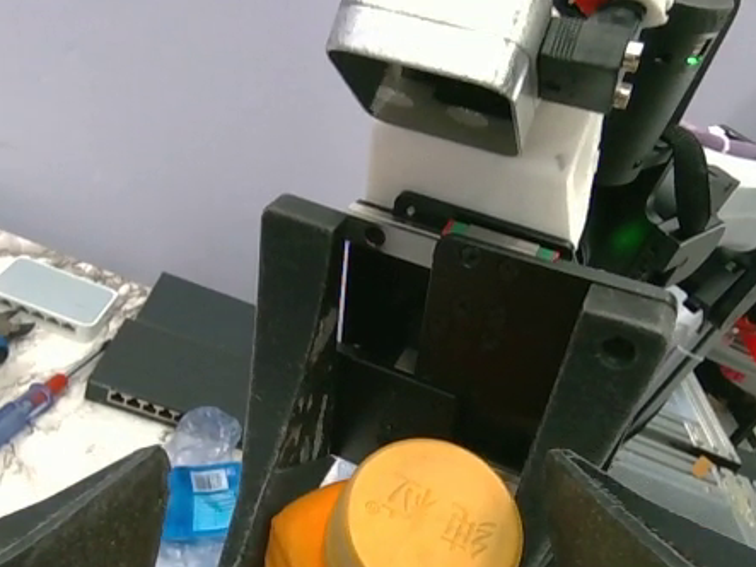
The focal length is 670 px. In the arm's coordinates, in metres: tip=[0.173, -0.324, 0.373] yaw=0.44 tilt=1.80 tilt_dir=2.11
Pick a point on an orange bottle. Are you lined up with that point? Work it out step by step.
Orange bottle: at (388, 561)
Where the gripper would land if it went straight down: (318, 535)
Offset right in the image ~ 0.008 m
Offset up in the image ~ -0.025 m
Image right, in the arm's axes = (cos(yaw), sin(yaw)) = (cos(0.44), sin(0.44)) = (0.905, 0.426)
Image up, in the arm's axes = (-sin(yaw), cos(yaw)) = (-0.426, 0.905)
Move = offset right * image right + offset up * image up = 0.008 * (0.905, 0.426) + (-0.025) * (-0.426, 0.905) = (0.018, -0.019) m
Goal = tip + move = (0.173, -0.324) + (0.018, -0.019) = (0.191, -0.343) m
Length of the move = sqrt(0.018**2 + (-0.019)**2) = 0.026 m
Lined up (within 0.02 m)? 0.026 >= 0.02, so no
